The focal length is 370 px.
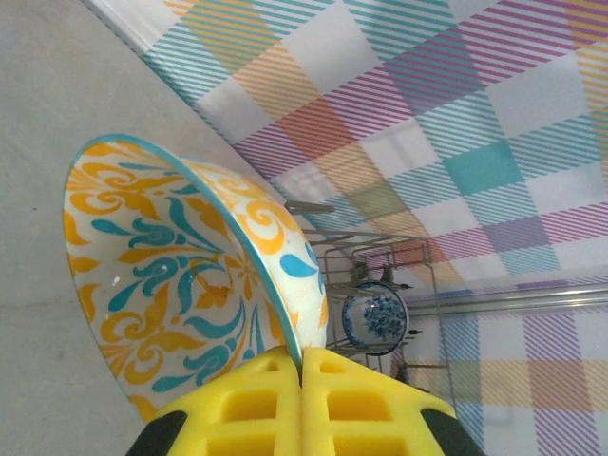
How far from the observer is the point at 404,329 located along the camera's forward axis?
0.592 meters

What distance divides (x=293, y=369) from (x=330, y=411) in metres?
0.014

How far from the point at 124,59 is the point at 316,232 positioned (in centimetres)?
41.1

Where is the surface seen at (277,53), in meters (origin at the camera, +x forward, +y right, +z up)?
(0.452, -0.025, 0.214)

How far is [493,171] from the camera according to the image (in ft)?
1.743

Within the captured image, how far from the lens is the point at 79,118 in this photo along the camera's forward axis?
403 millimetres

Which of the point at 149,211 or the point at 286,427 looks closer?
the point at 286,427

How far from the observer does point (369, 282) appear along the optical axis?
618mm

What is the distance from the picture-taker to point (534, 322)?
29.64 inches

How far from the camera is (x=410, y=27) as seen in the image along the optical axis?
1.298 feet

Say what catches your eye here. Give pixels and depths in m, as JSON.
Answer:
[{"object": "orange-and-teal bowl", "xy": [181, 286], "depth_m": 0.175}]

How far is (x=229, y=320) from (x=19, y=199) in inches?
11.74

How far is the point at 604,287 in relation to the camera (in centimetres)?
68.7

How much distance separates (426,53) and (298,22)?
147mm

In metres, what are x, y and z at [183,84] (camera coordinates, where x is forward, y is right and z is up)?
(0.517, -0.160, 0.202)

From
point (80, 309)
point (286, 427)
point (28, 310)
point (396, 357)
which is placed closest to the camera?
point (286, 427)

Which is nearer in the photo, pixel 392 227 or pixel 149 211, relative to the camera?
pixel 149 211

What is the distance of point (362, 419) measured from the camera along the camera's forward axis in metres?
0.071
